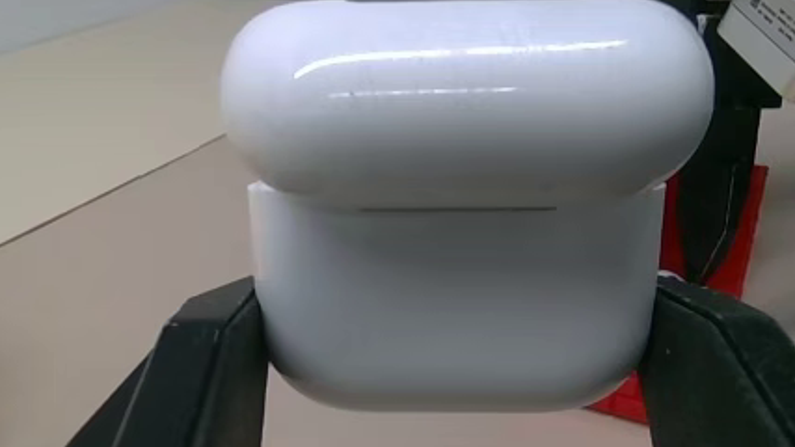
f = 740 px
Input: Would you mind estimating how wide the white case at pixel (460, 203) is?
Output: 4.7 centimetres.
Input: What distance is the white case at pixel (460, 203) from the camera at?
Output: 7.6 centimetres.
